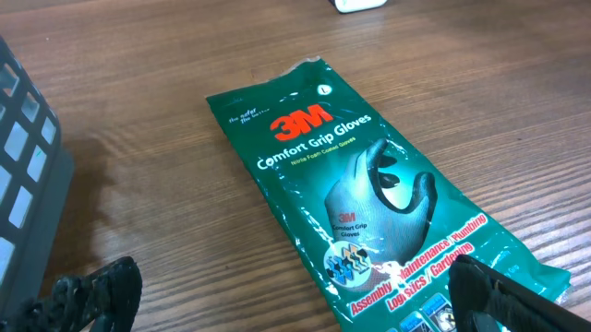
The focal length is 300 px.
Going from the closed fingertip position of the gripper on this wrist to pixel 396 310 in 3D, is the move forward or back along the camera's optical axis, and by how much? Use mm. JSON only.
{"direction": "forward", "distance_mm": 85}

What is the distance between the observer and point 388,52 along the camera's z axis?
1.233 ft

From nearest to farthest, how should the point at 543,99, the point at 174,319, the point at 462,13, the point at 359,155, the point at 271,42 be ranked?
the point at 174,319, the point at 359,155, the point at 543,99, the point at 271,42, the point at 462,13

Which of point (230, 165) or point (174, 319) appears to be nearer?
point (174, 319)

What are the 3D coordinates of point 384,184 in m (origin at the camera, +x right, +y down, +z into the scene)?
(0.068, 0.014, 0.235)

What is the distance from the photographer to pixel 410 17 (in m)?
0.428

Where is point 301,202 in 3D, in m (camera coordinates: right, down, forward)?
(0.003, 0.027, 0.229)

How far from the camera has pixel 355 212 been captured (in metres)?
0.222

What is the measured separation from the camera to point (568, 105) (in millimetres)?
309

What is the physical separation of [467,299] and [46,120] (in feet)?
0.952

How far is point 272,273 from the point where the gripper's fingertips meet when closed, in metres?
0.125

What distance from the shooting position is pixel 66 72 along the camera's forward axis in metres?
0.370

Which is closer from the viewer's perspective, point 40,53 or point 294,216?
point 294,216

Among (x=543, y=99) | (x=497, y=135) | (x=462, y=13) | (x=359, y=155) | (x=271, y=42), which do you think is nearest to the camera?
(x=359, y=155)

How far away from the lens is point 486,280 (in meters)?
0.078

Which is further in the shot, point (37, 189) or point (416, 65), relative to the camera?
point (416, 65)

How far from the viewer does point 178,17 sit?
0.448 m

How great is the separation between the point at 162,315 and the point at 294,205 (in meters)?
0.116

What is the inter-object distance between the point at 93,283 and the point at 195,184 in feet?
0.626

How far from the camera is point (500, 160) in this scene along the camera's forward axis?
0.268 meters

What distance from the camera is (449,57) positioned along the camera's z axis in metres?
0.366

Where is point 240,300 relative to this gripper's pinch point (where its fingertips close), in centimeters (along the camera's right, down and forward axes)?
(-3.7, 5.7, 10.6)

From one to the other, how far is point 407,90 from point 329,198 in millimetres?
176

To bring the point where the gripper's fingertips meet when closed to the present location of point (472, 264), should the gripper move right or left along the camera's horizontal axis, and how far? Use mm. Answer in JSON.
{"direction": "right", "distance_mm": 51}

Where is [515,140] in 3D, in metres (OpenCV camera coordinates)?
(0.207, -0.025, 0.282)

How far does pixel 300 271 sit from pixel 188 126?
0.606 feet

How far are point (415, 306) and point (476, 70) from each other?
295 mm
